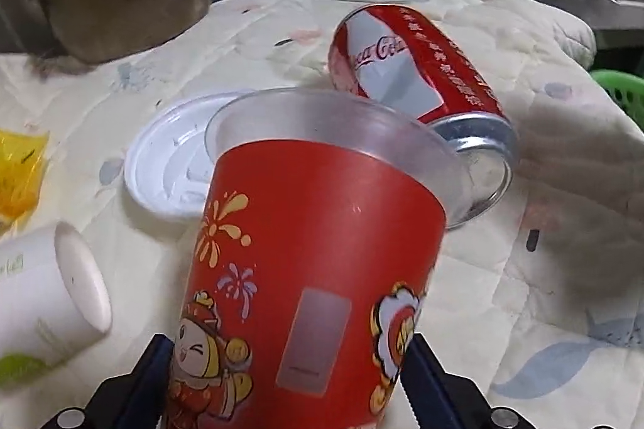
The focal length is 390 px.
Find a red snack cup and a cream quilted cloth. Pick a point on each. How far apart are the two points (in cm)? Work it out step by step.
Red snack cup: at (332, 198), depth ≈ 8.6 cm
Cream quilted cloth: at (617, 314), depth ≈ 12.6 cm
Offset across the image ≈ 14.7 cm
Depth offset = 12.6 − 8.6 = 4.0 cm
Distance = √(offset across the image² + depth offset²) = √(14.7² + 4.0²) = 15.2 cm
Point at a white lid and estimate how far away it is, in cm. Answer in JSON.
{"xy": [167, 167], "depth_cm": 21.1}
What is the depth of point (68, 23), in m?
0.26
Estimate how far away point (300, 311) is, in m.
0.08
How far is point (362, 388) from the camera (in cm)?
8.6
